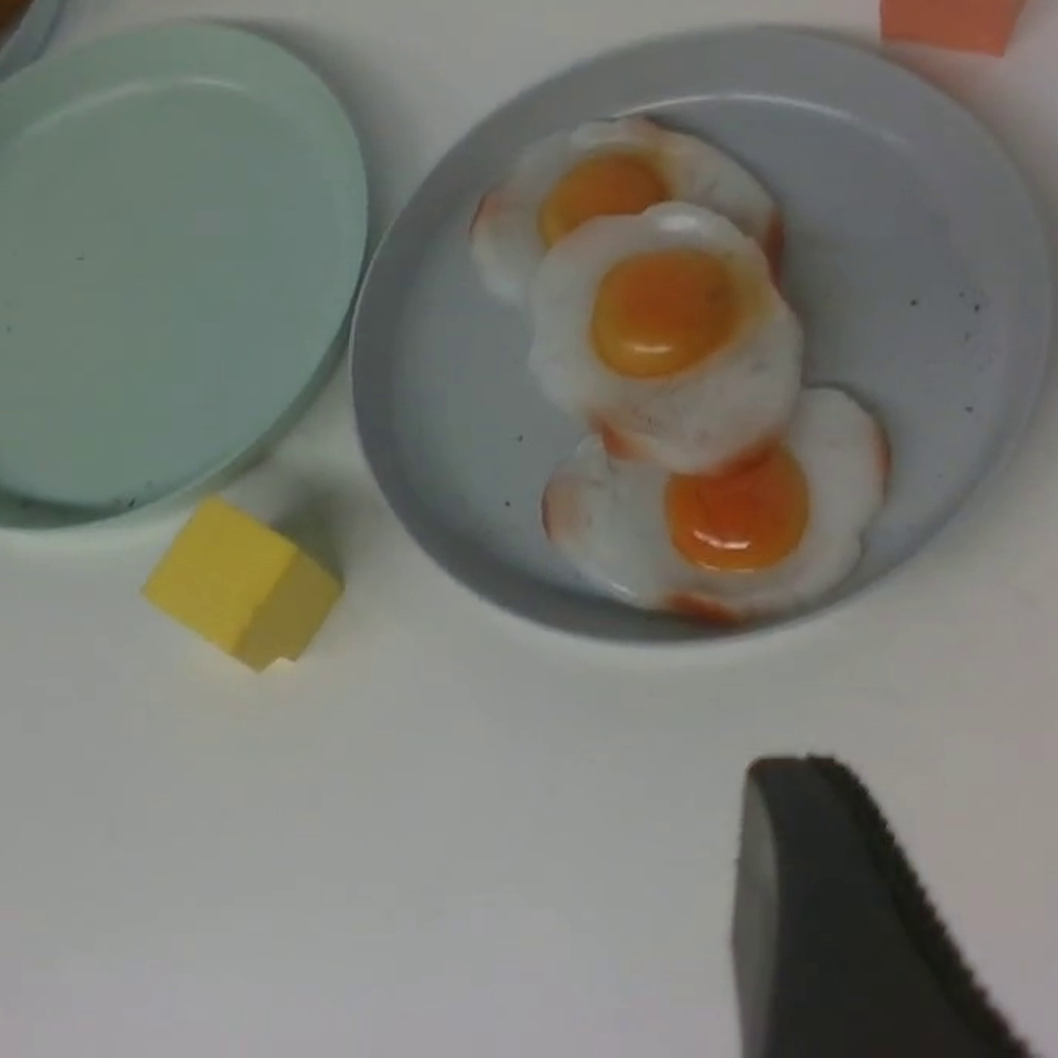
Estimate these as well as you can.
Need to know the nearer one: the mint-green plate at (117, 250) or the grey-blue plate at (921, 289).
The grey-blue plate is nearer the lens.
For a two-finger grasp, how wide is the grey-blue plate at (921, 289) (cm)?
Approximately 18.7 centimetres.
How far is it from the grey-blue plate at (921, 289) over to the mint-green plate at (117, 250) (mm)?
It's about 258 millimetres.
